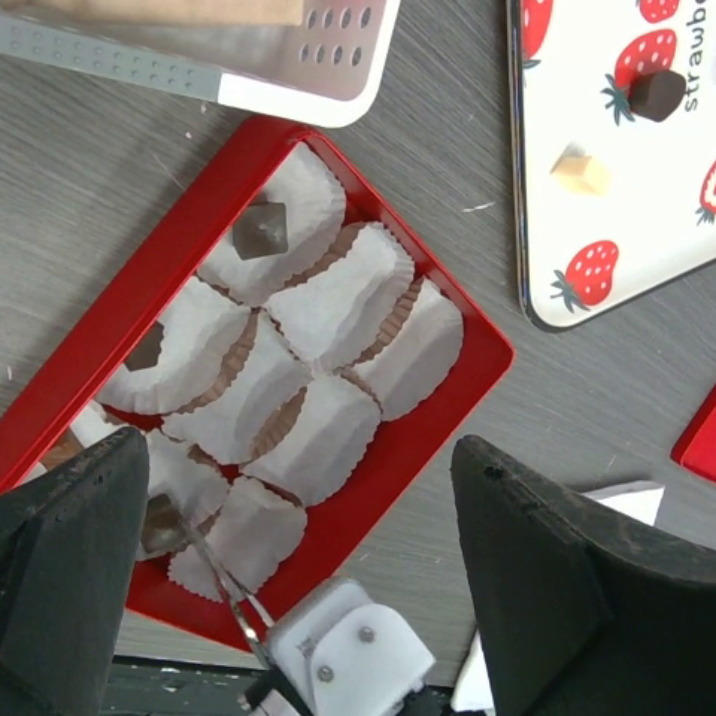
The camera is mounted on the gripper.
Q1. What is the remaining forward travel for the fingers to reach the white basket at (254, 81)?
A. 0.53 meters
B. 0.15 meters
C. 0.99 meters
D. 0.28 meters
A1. B

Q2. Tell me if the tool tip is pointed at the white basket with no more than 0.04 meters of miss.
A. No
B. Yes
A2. B

